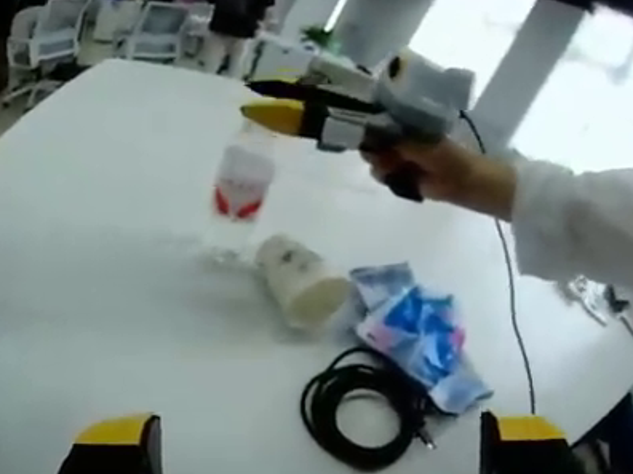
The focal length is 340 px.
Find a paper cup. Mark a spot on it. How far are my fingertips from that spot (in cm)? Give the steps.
Where the fingertips would meet: pixel (301, 405), depth ≈ 12.4 cm
Paper cup: pixel (310, 294), depth ≈ 30.6 cm
Ahead = object depth - fingertip depth = 30.6 - 12.4 = 18.2 cm
Right of the fingertips ≈ 0.5 cm
Down from the fingertips ≈ -3.2 cm
Distance = sqrt(ahead^2 + right^2 + down^2) = sqrt(18.2^2 + 0.5^2 + (-3.2)^2) = 18.5 cm
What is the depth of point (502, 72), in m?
2.357
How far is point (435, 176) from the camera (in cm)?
29.7
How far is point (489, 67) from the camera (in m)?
2.593
